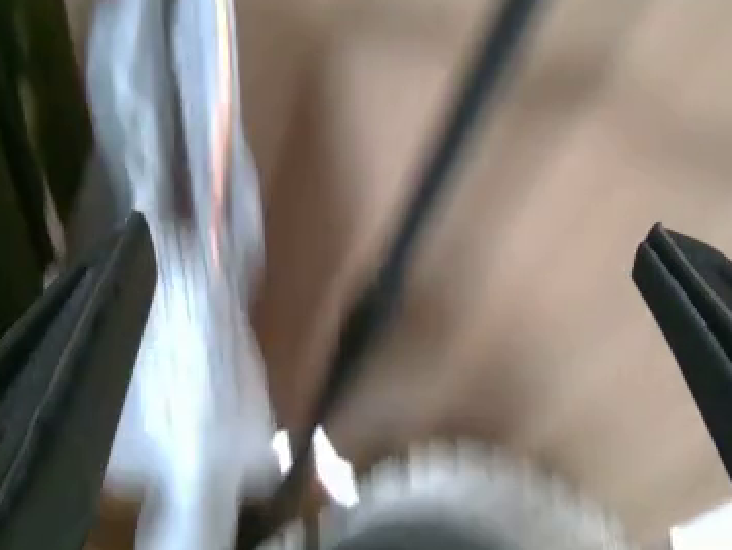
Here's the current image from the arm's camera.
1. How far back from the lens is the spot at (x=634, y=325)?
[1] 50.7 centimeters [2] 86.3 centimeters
2
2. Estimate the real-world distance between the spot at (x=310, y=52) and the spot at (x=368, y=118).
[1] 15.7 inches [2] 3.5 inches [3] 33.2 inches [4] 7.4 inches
2
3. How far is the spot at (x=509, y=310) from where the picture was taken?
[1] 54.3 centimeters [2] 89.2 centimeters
2
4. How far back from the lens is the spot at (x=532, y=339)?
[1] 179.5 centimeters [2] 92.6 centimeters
2
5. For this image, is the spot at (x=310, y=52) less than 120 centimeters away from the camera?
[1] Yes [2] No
1
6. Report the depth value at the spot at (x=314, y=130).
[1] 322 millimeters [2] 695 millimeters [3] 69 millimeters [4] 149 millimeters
2
